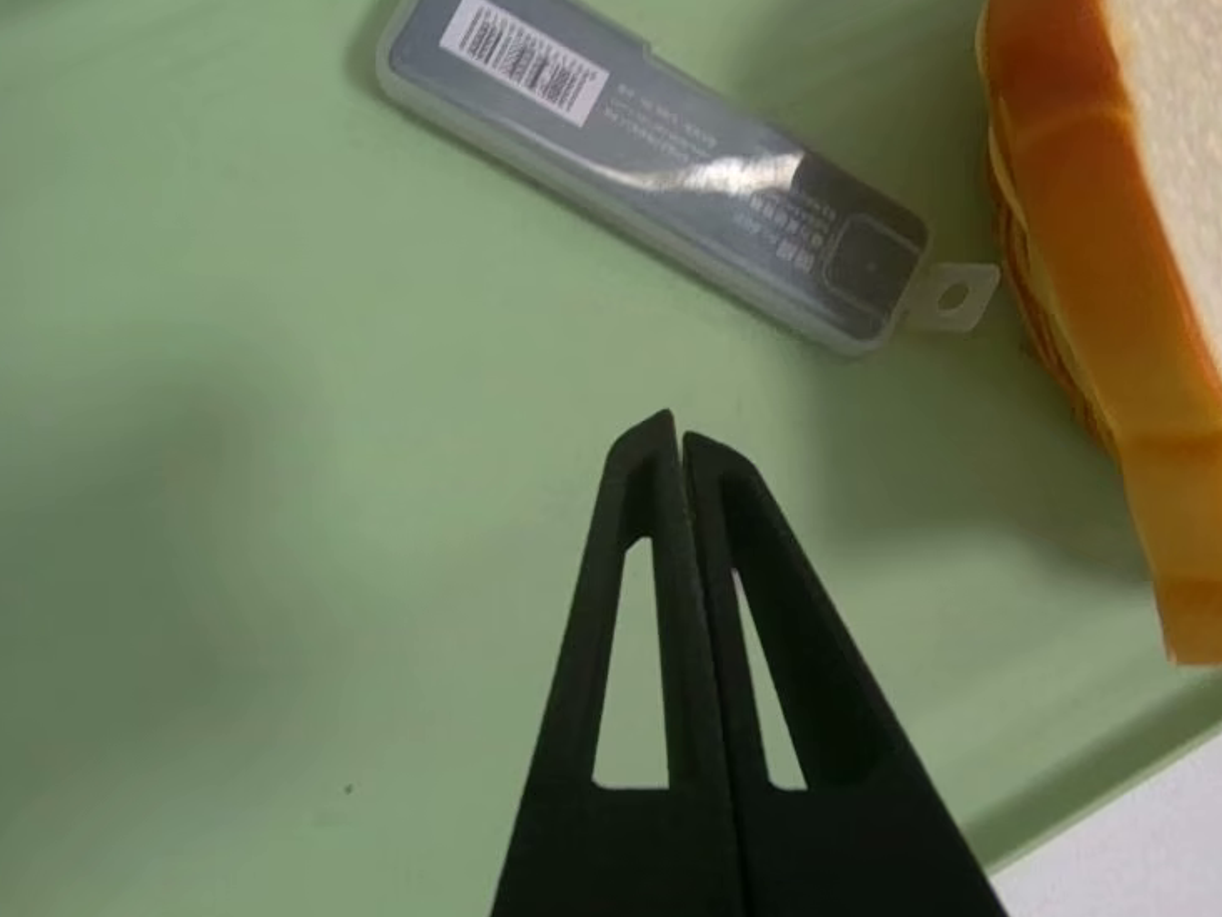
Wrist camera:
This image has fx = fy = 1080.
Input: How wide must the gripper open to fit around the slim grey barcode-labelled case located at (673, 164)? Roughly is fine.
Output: 4cm
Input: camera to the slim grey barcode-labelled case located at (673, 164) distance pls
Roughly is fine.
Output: 23cm
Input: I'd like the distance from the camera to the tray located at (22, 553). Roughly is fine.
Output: 22cm
